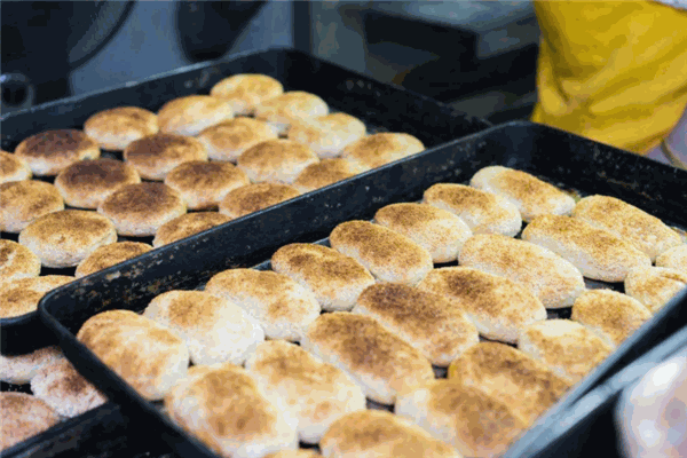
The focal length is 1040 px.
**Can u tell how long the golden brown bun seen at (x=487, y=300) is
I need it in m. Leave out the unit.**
0.110

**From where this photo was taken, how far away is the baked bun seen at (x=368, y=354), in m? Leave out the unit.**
0.837

